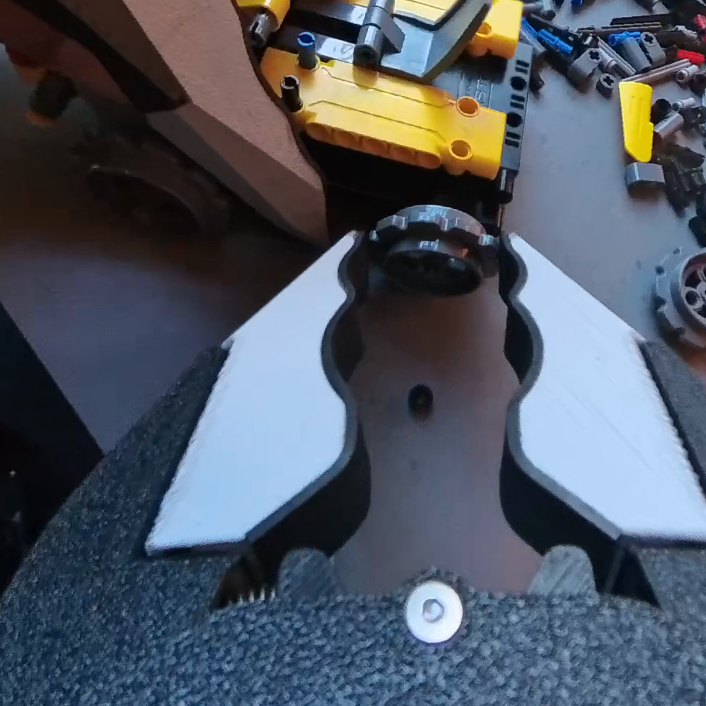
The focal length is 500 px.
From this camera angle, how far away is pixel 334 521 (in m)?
0.075

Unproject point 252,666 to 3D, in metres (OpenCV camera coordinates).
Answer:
(-0.009, 0.029, 0.054)

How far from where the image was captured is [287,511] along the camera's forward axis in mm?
70

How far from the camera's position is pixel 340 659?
0.174ft

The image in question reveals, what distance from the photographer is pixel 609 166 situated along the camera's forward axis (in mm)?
179

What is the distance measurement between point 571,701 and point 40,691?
0.051m

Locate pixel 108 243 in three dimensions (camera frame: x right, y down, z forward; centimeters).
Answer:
(-7.2, -3.5, 16.4)

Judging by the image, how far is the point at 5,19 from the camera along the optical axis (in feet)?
0.347

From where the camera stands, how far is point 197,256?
0.165 meters

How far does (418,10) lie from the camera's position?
0.143 m

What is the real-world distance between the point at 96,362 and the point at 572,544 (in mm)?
138

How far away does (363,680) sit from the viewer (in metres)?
0.051

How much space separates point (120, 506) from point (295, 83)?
0.108 metres

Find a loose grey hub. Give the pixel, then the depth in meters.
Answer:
[703,292], 0.159 meters

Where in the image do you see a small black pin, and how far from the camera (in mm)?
[420,395], 159 mm
